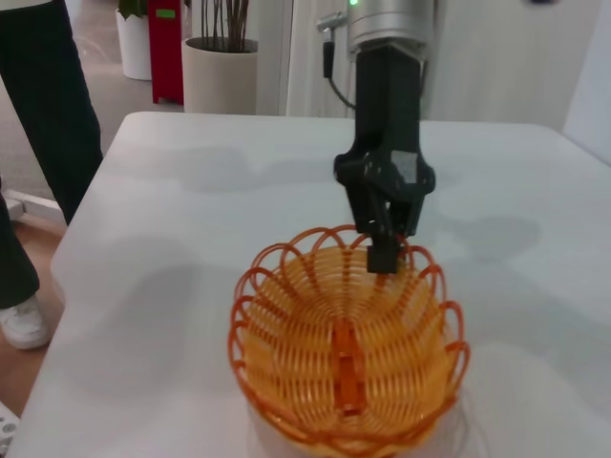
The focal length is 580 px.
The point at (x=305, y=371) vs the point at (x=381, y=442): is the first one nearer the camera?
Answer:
no
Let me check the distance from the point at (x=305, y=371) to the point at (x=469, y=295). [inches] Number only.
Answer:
6.3
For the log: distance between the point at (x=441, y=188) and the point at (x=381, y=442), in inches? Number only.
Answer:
15.4
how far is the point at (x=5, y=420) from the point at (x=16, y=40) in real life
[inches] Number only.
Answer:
29.7
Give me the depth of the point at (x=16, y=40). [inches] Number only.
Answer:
44.5
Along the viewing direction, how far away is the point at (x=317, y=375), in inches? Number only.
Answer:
13.5
